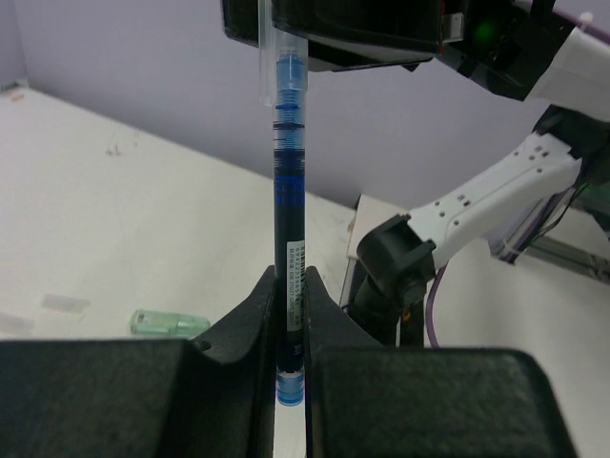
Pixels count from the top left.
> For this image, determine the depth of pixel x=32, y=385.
around 3.2 cm
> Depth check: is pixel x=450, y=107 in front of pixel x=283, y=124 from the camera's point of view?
no
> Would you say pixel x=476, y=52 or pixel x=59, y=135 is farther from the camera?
pixel x=59, y=135
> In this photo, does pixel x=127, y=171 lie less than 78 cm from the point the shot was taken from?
yes
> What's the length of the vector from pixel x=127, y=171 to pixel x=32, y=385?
around 65.5 cm
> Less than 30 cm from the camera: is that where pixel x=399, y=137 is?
no
